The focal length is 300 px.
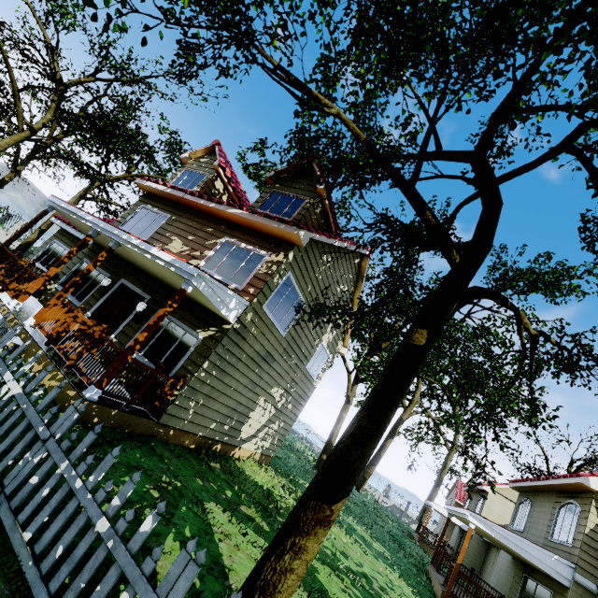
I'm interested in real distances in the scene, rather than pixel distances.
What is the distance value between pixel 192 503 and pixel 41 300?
956cm

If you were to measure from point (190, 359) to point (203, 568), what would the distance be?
14.5ft

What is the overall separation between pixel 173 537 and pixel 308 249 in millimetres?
7368

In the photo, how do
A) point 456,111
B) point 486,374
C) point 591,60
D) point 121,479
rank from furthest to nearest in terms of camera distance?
point 456,111
point 486,374
point 591,60
point 121,479

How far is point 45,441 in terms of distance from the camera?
3.05 meters

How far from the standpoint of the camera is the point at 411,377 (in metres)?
3.86

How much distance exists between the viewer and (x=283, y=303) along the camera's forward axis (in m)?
9.39

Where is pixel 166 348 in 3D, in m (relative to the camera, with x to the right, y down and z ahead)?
(-3.52, 1.33, 7.96)

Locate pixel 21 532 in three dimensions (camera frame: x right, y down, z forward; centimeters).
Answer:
(-243, 205, 263)

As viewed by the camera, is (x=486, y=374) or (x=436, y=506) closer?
(x=486, y=374)

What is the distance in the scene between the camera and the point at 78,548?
2.43 metres

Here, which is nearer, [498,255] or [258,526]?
[258,526]

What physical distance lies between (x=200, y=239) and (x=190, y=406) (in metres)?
5.31

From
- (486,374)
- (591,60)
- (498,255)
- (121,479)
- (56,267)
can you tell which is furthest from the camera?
(498,255)

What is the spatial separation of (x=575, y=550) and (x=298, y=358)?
37.7 ft

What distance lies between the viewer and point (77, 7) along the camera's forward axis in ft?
63.6

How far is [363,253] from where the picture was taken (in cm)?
1290

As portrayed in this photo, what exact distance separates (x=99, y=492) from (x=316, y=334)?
984 centimetres

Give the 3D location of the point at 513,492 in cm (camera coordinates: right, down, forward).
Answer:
(1616, 1461, 2253)

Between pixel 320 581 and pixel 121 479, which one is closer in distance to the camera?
pixel 121 479

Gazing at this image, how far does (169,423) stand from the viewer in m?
7.17

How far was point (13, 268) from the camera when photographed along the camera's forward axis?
342 inches

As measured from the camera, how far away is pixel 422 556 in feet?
61.4
